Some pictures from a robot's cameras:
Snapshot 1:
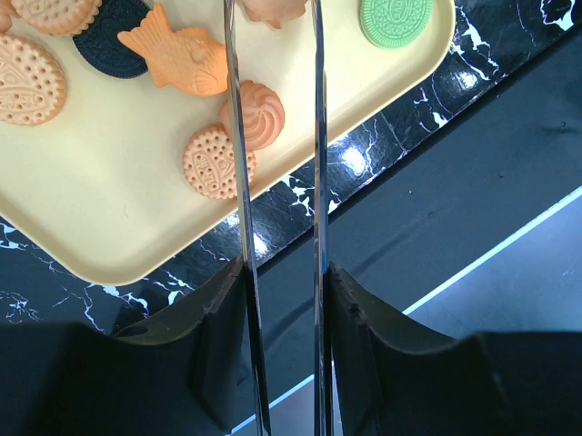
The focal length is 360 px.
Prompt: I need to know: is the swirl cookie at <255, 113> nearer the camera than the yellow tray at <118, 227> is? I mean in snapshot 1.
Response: yes

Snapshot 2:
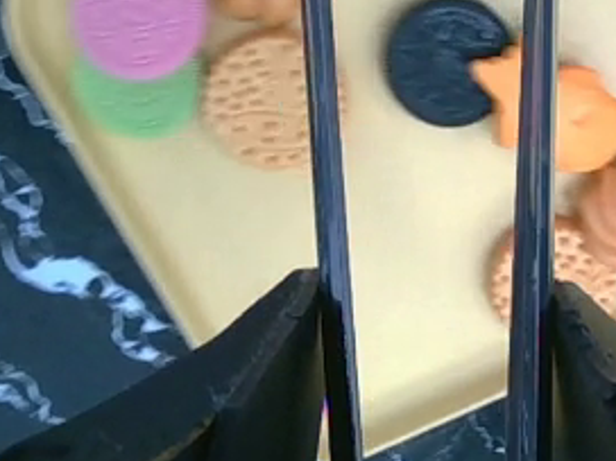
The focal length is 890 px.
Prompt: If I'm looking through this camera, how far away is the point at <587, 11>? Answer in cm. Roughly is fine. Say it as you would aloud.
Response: thirty centimetres

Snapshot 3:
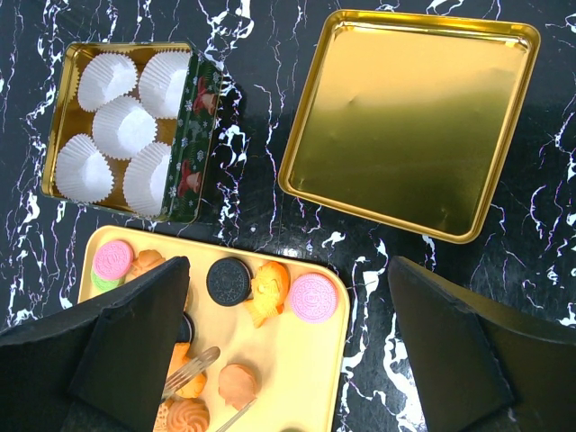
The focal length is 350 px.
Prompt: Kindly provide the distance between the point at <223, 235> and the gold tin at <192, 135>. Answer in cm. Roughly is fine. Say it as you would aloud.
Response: ten centimetres

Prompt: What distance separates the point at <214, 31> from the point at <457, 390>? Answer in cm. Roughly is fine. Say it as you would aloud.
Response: forty centimetres

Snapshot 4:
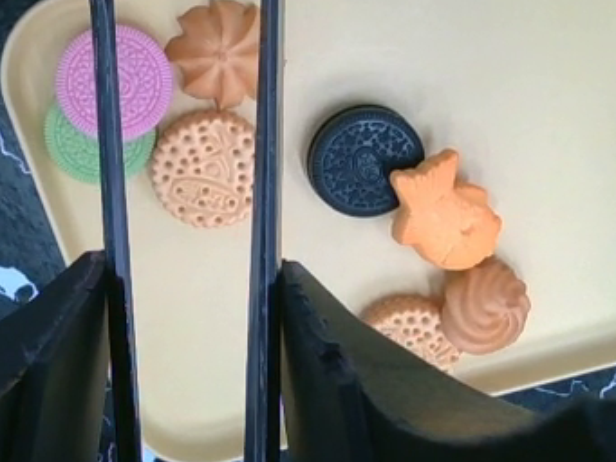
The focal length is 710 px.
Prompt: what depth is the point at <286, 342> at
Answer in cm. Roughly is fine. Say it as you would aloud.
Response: thirteen centimetres

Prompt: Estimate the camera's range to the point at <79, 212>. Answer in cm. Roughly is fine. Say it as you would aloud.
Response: twenty-nine centimetres

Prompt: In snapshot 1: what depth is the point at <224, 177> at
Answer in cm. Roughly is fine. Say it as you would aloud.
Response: twenty-four centimetres

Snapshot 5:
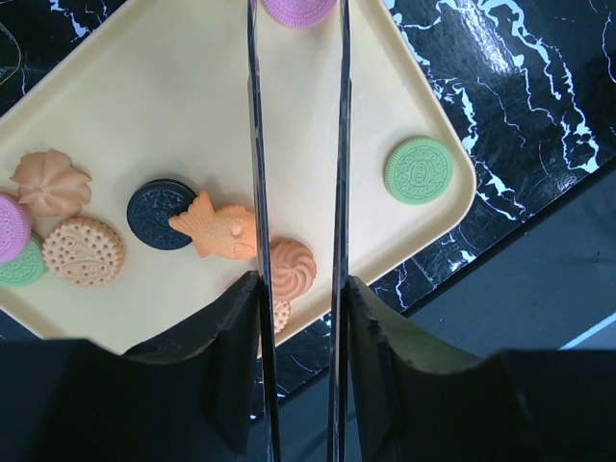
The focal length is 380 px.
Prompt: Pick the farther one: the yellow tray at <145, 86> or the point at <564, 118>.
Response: the point at <564, 118>

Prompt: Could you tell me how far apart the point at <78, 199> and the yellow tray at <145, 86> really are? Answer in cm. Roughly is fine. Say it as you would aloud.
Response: eight centimetres

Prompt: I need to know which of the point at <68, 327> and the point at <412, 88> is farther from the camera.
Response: the point at <68, 327>

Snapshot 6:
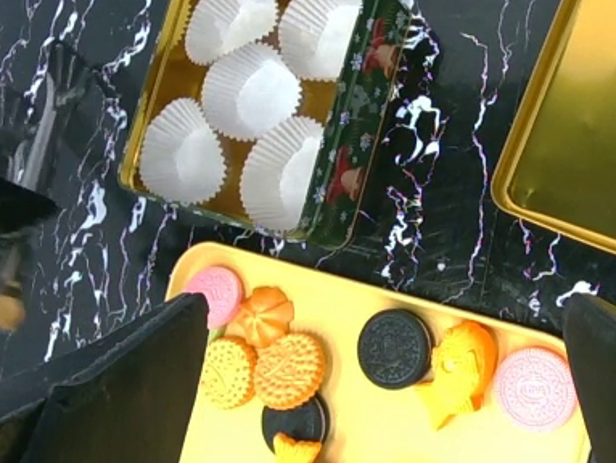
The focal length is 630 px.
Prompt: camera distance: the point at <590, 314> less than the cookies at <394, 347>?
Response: yes

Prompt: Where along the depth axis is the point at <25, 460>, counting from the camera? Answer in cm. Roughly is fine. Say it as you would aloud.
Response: eight centimetres

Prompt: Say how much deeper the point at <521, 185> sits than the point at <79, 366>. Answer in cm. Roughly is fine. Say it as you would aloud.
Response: twenty-four centimetres

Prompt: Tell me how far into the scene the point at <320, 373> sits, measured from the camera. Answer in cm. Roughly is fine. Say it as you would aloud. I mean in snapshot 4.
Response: ten centimetres

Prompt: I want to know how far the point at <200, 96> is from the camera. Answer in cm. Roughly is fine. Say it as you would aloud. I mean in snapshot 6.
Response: forty-six centimetres

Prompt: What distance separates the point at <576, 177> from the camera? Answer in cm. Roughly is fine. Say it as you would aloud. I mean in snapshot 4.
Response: thirty-two centimetres

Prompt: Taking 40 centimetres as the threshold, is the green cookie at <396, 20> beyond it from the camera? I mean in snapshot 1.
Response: no

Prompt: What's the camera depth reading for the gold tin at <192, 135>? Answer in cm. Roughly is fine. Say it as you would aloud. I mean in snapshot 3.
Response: thirty-four centimetres

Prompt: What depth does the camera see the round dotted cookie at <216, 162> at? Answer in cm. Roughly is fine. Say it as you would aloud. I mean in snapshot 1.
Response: twenty-three centimetres

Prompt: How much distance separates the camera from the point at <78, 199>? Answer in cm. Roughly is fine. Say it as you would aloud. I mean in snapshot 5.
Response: twenty-three centimetres

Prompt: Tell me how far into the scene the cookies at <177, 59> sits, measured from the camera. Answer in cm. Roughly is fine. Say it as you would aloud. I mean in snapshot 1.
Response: nineteen centimetres

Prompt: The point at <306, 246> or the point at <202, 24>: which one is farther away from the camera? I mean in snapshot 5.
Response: the point at <306, 246>

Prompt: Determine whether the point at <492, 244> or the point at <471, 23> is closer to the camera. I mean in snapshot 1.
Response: the point at <471, 23>

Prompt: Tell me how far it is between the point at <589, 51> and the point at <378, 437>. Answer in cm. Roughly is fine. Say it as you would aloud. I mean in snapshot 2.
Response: seventeen centimetres

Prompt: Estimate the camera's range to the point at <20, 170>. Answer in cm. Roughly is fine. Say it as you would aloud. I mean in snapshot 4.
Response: twenty-eight centimetres

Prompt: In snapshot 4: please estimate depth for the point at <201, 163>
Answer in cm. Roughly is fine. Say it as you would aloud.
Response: twenty-eight centimetres

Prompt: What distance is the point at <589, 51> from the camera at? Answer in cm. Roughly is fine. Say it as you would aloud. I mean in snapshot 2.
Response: thirty centimetres

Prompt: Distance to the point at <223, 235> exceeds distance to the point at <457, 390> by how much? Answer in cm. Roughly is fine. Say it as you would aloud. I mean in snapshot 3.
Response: twenty-seven centimetres

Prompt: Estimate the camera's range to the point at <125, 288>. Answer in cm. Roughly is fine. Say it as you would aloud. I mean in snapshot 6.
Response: fifty-two centimetres

